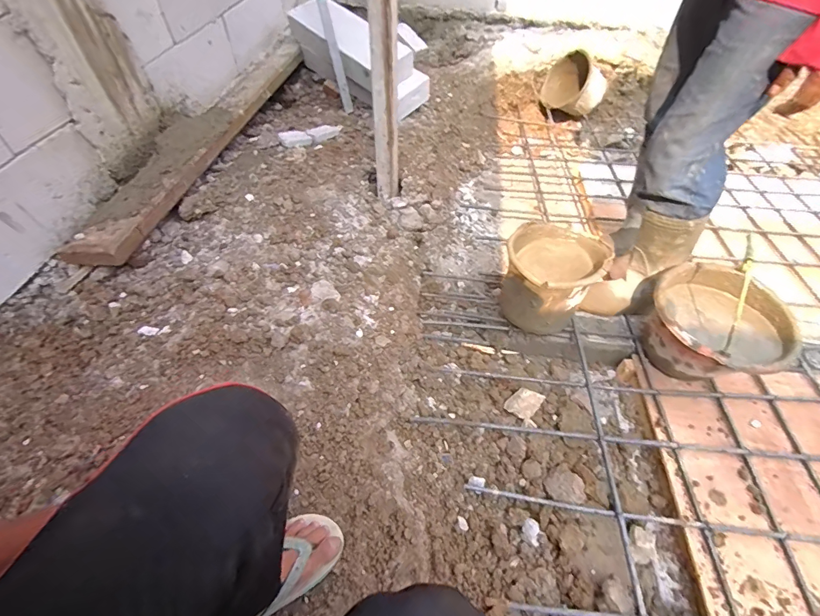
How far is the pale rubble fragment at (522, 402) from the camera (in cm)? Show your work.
Edges: (511, 395), (537, 410)
Real span ~ 7.5 cm
Span in pixels = sqrt((537 - 511)**2 + (410 - 395)**2) = 30 px
Focal length ~ 390 px
Distance = focal length * real span / span in pixels = 390 * 7.5 / 30 = 97.5 cm
